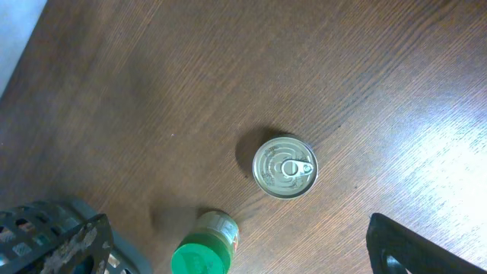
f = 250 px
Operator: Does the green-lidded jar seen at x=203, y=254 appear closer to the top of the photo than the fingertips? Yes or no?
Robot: No.
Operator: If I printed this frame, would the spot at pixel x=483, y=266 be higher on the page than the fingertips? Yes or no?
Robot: No.
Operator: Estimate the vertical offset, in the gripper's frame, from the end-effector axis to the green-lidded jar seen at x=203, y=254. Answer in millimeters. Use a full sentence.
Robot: In the gripper's own frame, the vertical correction needed to align with the green-lidded jar seen at x=203, y=254 is 163mm down.
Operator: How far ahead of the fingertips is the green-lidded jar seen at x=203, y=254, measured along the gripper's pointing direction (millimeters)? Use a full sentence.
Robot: To be level with the green-lidded jar seen at x=203, y=254, the gripper must still advance 122mm.
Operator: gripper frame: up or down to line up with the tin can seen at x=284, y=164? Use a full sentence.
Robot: To aim directly at the tin can seen at x=284, y=164, the end effector must shift, in its own frame, down.
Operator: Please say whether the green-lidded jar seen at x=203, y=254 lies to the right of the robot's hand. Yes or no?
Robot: No.
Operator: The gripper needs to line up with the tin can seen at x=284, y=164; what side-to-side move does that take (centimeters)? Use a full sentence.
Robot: Measured left/right from the fingertips, the tin can seen at x=284, y=164 sits 5.0cm to the right.
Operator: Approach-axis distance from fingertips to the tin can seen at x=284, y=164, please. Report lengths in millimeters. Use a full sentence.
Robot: The along-axis distance from the fingertips to the tin can seen at x=284, y=164 works out to 180mm.
